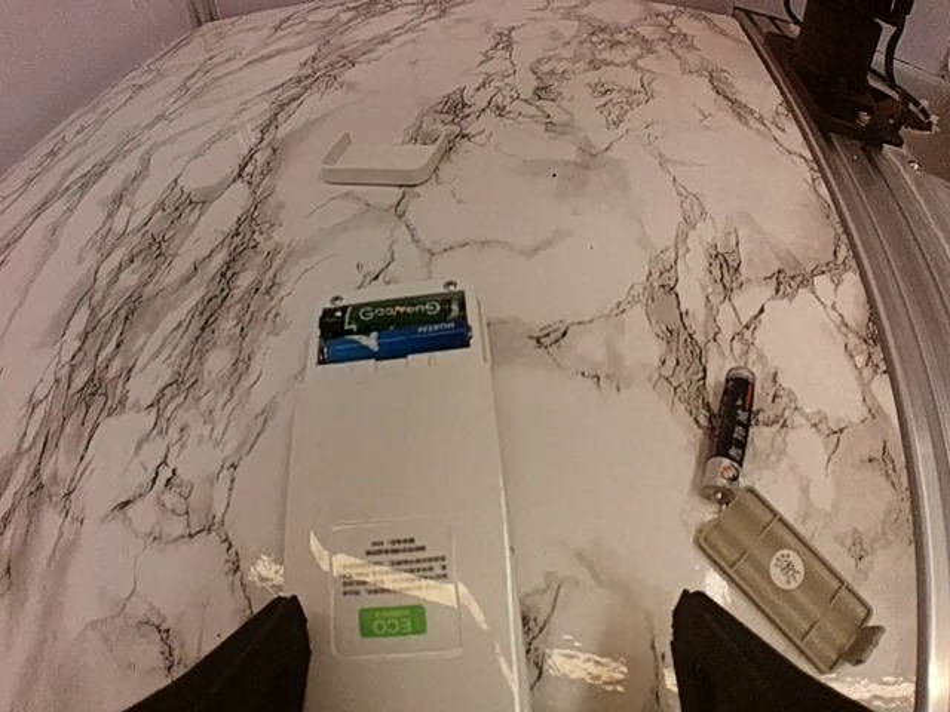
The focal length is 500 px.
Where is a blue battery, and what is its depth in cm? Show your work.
Pixel: (404, 341)
Edges: (321, 355), (469, 331)
Apparent span = sqrt((469 - 321)**2 + (355 - 331)**2) = 150 px
True span ~ 4.5 cm
Distance = focal length * true span / apparent span = 500 * 4.5 / 150 = 15.0 cm
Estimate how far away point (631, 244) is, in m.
0.185
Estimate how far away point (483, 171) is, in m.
0.218
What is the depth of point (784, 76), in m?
0.298
